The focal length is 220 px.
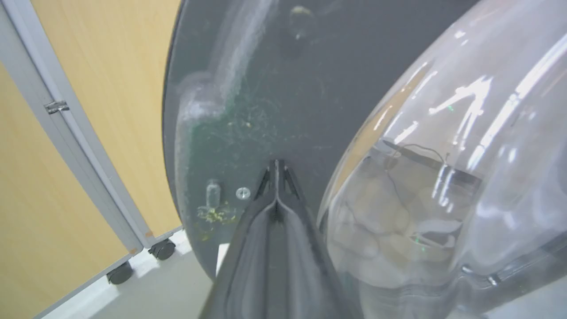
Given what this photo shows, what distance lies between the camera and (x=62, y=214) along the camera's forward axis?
429mm

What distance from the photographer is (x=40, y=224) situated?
1.330ft

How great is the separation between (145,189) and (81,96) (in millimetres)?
251

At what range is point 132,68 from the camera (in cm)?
37.6

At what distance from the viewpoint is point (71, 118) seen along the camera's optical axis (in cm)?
36.6

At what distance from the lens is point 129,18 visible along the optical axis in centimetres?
33.9

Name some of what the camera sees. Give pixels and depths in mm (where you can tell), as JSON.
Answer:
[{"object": "bulging glass bowl", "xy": [443, 177]}, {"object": "wood-coloured panel", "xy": [88, 88], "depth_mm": 354}, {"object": "washing machine door", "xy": [274, 88]}]

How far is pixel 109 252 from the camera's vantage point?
0.552 m

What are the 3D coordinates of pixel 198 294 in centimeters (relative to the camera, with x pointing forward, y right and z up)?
(58.3, -22.6, -38.5)

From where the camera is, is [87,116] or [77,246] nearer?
[87,116]

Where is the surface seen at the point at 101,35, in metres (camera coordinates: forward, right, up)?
(0.327, -0.284, 0.189)

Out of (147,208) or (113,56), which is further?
(147,208)

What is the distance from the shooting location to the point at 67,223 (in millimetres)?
444

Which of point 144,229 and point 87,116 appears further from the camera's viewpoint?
point 144,229

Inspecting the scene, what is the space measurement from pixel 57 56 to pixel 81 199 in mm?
293

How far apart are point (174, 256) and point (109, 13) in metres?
0.666

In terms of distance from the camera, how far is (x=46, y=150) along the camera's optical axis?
0.362 m

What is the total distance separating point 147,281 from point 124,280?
7.2 centimetres
